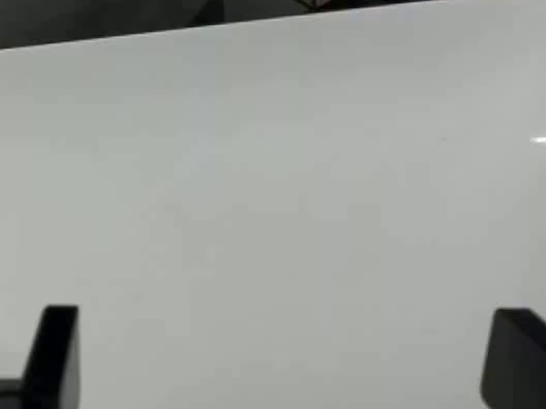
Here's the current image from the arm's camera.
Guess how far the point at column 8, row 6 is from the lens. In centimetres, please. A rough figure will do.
122 cm
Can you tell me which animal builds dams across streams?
The beaver
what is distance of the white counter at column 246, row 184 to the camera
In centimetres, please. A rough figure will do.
47 cm
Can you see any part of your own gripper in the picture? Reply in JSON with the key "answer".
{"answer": "yes"}
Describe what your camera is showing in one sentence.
A plain, pale surface with nothing on it fills most of the view, with two dark gripper fingers at the lower corners and a dark area beyond the far edge.
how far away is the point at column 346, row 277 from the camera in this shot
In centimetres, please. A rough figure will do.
49 cm
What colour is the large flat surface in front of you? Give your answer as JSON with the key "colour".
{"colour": "white"}
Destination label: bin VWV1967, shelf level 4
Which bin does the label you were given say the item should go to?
Bin VWV1967
